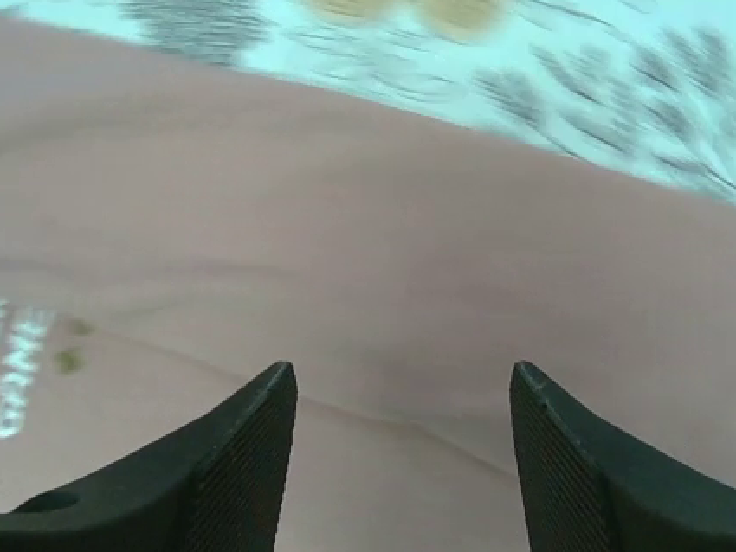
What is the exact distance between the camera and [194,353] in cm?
25.0

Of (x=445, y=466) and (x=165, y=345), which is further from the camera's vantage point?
(x=165, y=345)

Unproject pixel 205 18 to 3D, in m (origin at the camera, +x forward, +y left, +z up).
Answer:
(0.254, 0.059, 0.094)

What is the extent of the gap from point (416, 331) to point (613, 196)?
0.077m

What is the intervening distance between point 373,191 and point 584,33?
85 mm

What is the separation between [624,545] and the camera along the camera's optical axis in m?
0.068

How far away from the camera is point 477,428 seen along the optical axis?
221 millimetres

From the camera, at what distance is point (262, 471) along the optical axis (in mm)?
114

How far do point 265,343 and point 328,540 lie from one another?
0.071 meters

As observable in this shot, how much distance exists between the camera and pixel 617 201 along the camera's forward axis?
0.211 meters

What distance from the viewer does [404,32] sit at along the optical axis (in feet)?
0.763

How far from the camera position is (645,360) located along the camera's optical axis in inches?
8.14

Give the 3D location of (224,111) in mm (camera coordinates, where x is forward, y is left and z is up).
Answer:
(250, 52, 59)

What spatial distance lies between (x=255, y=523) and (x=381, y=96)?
16.2cm

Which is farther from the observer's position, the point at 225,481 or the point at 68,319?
the point at 68,319

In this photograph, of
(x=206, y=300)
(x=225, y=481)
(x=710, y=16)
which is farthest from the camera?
(x=206, y=300)

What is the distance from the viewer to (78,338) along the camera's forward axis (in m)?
0.263

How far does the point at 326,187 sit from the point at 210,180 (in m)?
0.045

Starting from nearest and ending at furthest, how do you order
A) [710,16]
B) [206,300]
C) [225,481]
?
[225,481]
[710,16]
[206,300]

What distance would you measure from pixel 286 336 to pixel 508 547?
102 millimetres

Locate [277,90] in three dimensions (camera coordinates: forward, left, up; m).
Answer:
(0.244, 0.032, 0.066)

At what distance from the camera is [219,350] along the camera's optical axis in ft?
0.811
